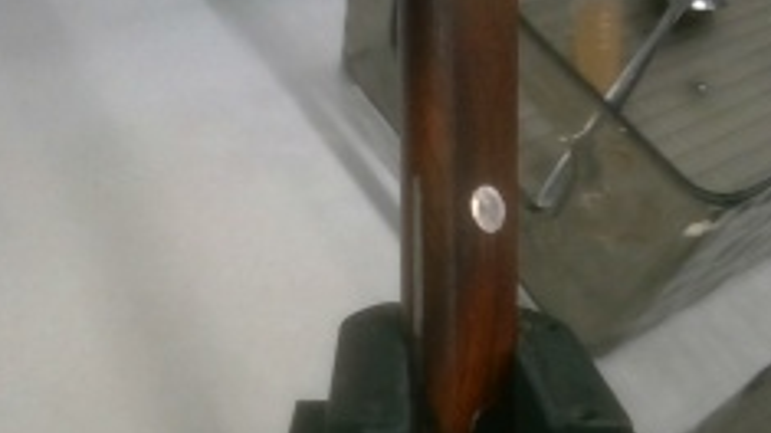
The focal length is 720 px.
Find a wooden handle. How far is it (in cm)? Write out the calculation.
Location: (470, 165)
Endpoints: (405, 219), (516, 219)
Span in pixels = 516 - 405 = 111 px
Actual span ≈ 1.3 cm
Distance from the camera = focal length · actual span / span in pixels = 720 · 1.3 / 111 = 8.4 cm
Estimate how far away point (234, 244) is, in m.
0.22
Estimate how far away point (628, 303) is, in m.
0.19
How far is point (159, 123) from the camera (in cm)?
24.6
